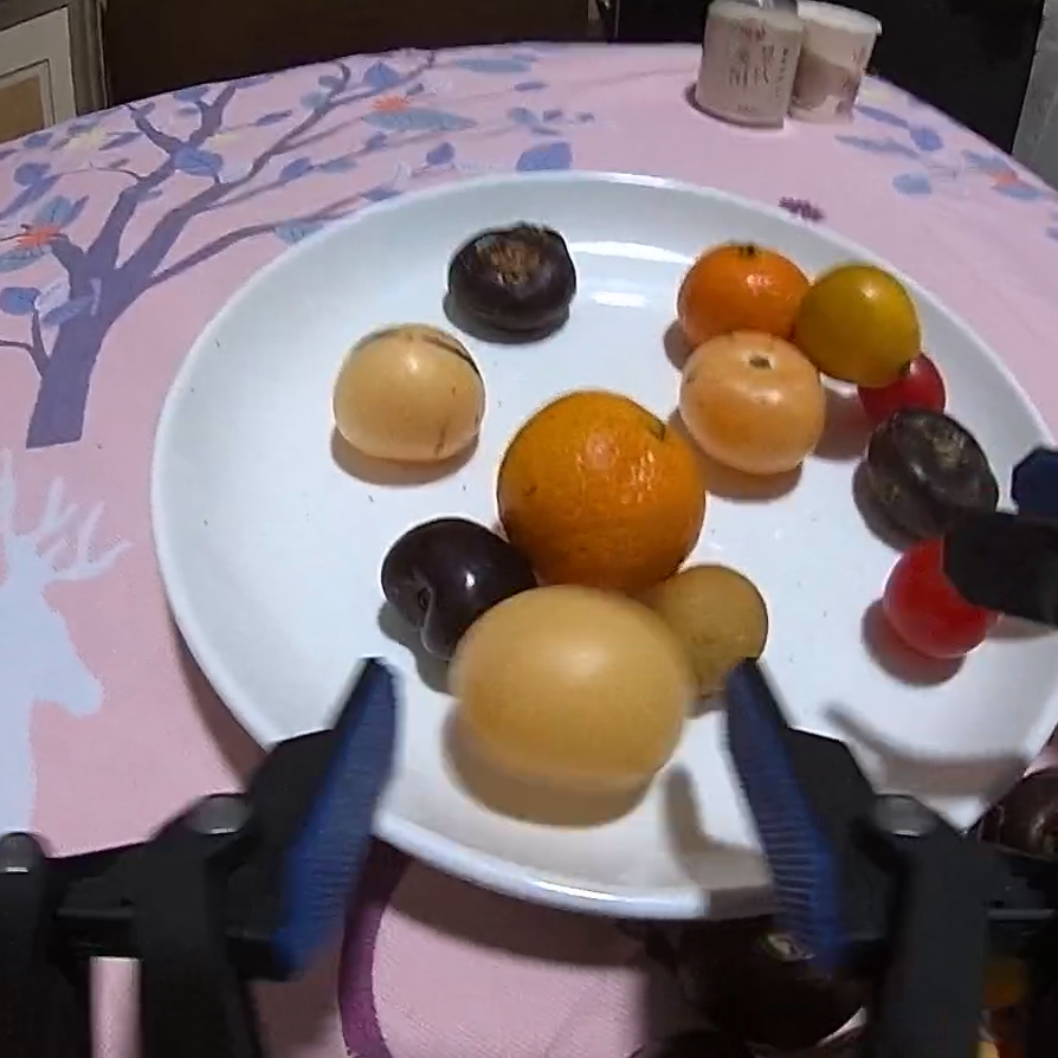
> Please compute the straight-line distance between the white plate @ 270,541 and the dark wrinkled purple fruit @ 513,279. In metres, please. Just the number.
0.114
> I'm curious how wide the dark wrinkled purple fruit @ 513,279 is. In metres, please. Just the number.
0.043
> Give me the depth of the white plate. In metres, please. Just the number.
0.171
